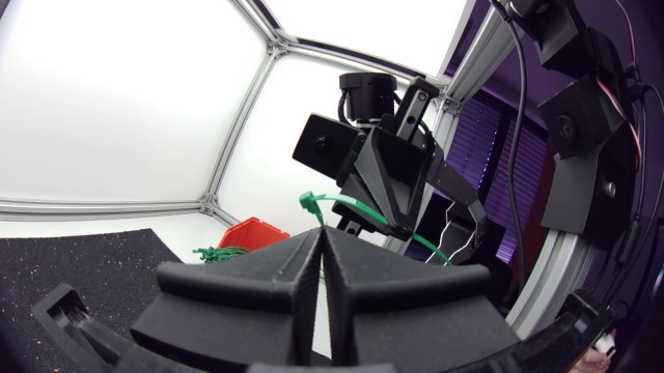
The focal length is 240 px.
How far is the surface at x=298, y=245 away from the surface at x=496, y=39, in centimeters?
Around 52.3 cm

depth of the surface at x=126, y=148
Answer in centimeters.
Around 49.2 cm

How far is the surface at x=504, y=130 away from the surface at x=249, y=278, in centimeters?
Around 290.2 cm

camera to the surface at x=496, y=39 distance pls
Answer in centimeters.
Around 32.4 cm

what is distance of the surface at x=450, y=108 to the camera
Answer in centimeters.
Around 69.0 cm

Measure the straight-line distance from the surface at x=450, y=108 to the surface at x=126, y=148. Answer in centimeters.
Around 101.6 cm

